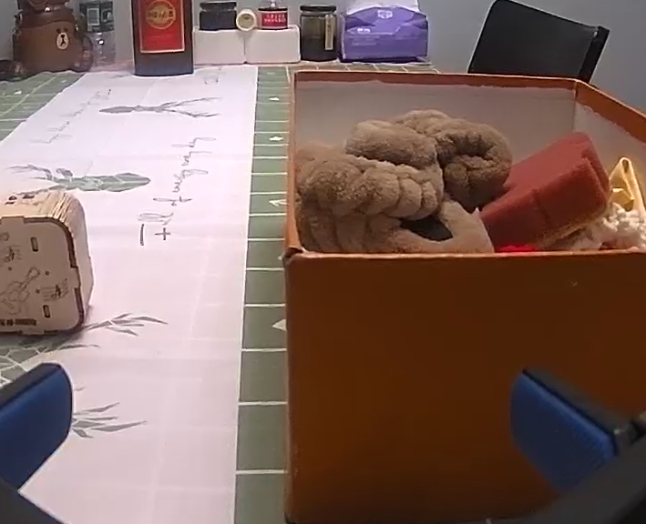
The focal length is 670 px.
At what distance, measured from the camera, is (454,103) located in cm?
46.9

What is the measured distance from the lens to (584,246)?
345 millimetres

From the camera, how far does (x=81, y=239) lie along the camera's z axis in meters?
0.358

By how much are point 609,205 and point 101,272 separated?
0.310 meters

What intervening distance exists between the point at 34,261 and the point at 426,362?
22.4 cm

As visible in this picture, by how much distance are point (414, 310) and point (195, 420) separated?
0.470 ft

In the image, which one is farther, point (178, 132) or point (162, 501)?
point (178, 132)

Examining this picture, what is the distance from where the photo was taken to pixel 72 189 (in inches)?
22.56

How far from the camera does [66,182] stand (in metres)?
0.586

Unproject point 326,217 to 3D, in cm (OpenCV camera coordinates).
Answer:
(0.2, -2.1, 31.9)

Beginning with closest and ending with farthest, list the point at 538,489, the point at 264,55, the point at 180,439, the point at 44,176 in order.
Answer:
the point at 538,489 < the point at 180,439 < the point at 44,176 < the point at 264,55

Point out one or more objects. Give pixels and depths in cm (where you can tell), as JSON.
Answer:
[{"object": "orange box", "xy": [542, 353]}, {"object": "red sponge block", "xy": [551, 189], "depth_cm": 33.1}, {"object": "brown plush toy", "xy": [396, 180], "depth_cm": 31.8}]

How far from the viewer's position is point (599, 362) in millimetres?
217

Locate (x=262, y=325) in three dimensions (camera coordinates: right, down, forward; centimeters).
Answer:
(-3.3, 3.5, 38.1)

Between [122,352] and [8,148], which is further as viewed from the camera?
[8,148]

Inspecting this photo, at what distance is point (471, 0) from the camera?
119.1cm

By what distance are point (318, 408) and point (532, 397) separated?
4.39 inches

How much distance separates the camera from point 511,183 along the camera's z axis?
37.0cm
